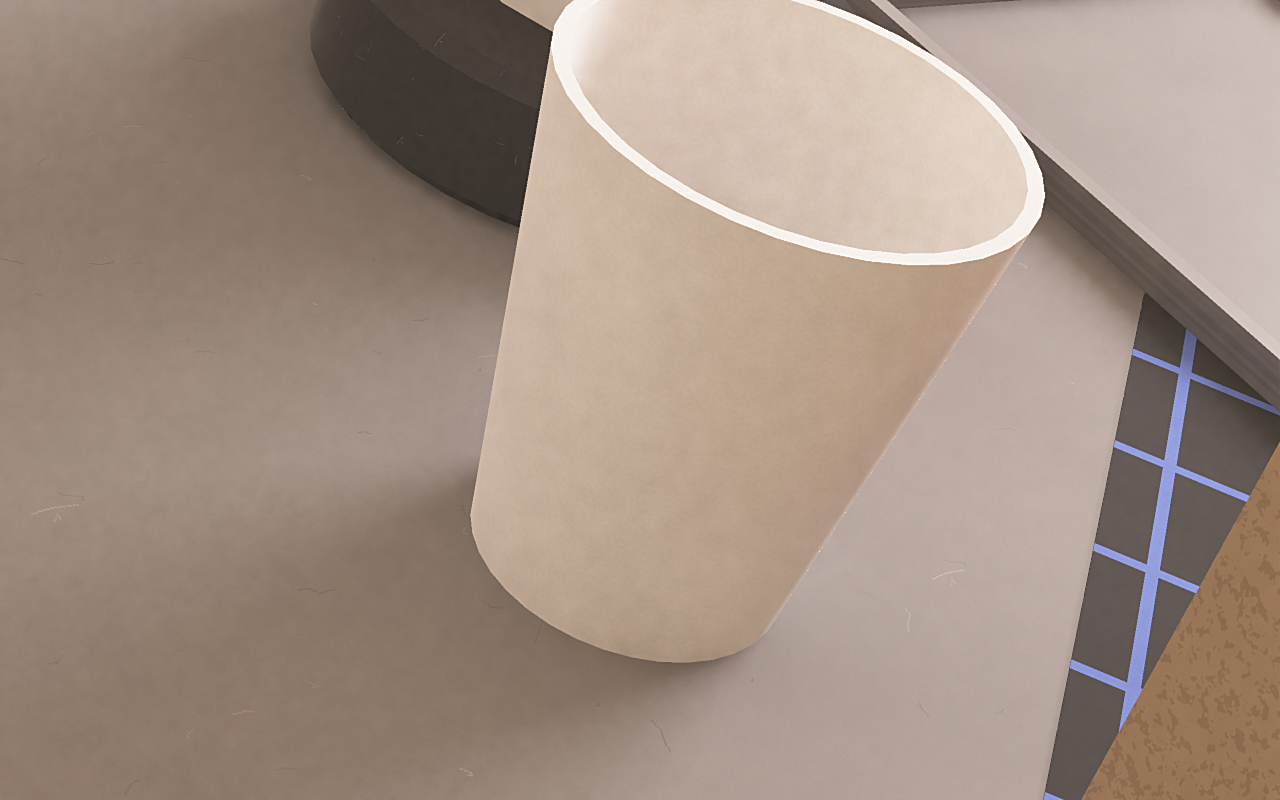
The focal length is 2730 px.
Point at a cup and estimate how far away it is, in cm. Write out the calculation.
Pixel: (716, 324)
Opposite edges: (509, 292), (941, 366)
Size in the image = √((941 − 509)² + (366 − 292)²) = 438 px
Physical size ≈ 7.5 cm
Depth = focal length × physical size ÷ size in the image = 2730 × 7.5 ÷ 438 = 46.7 cm
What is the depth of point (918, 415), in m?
0.580
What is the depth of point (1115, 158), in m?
0.700
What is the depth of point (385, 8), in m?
0.584
